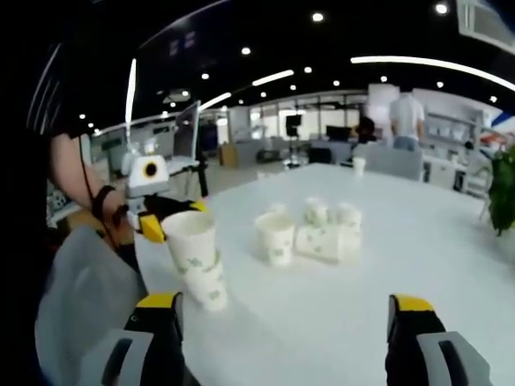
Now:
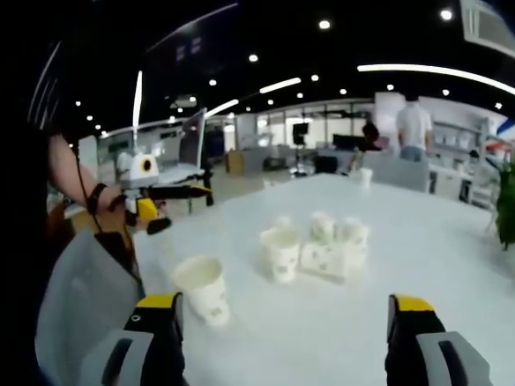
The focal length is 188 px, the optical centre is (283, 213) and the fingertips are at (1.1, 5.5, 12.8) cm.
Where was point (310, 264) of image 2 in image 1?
[305, 247]
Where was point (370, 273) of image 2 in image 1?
[365, 256]
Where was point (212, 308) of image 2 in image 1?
[210, 291]
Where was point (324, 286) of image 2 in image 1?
[319, 268]
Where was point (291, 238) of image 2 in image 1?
[285, 221]
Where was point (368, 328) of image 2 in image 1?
[364, 308]
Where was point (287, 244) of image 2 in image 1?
[281, 227]
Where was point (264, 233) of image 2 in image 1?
[259, 218]
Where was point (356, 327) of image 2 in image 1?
[353, 307]
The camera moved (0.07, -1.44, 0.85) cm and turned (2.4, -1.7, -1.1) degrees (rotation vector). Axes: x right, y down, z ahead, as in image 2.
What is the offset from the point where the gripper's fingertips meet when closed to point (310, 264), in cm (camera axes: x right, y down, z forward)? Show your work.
Same point in image 1: (305, 247)
Lens distortion: small
Corrected for the turn = (305, 247) rotated by (-2.4, 1.7, 1.1) degrees = (310, 256)
Parallax in y = 256 - 264 = -8 px, too small to triangulate
Estimated depth ≈ 33.8 cm
Right of the camera ≈ 5.1 cm
Down from the camera ≈ 9.6 cm
Offset = (right, down, depth) - fingertips = (5.1, 9.6, 33.8) - (1.1, 5.5, 12.8) = (4.0, 4.1, 21.0) cm
Between the fingers? no
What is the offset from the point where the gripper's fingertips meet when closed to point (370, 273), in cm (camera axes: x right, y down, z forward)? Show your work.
Same point in image 1: (365, 256)
Lens distortion: too large to triangulate
Estimated depth ≈ 32.4 cm
Right of the camera ≈ 17.1 cm
Down from the camera ≈ 11.7 cm
Offset = (right, down, depth) - fingertips = (17.1, 11.7, 32.4) - (1.1, 5.5, 12.8) = (16.0, 6.2, 19.6) cm
Between the fingers? no
